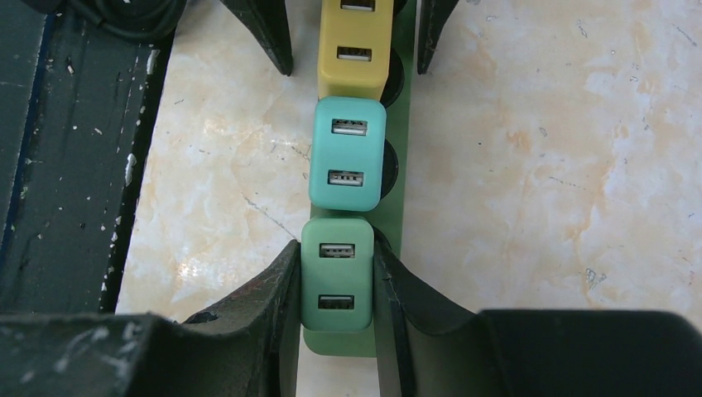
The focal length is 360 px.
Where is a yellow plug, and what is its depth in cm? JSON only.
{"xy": [357, 20], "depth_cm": 12.7}
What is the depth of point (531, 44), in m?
0.20
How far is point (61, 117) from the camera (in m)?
0.21
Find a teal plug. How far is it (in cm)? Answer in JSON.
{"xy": [349, 117], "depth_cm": 12.5}
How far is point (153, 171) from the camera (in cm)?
20.8
